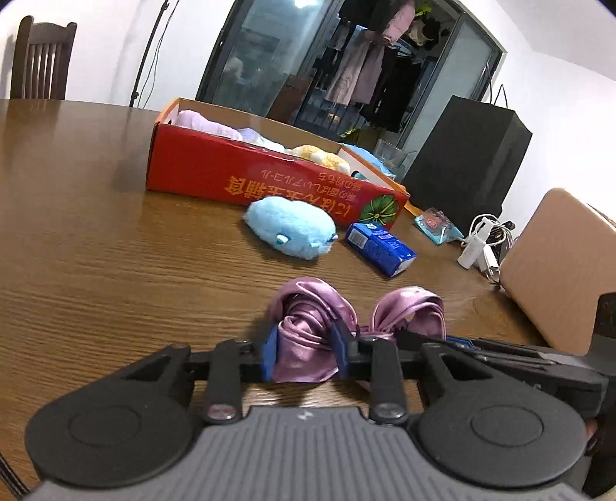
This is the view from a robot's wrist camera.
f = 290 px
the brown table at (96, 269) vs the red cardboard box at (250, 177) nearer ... the brown table
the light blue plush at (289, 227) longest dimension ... 8.4 cm
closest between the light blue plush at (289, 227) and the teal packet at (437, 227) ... the light blue plush
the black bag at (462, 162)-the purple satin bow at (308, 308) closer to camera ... the purple satin bow
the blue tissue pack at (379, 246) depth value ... 30.5 cm
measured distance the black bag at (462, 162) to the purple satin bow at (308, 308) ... 59.2 cm
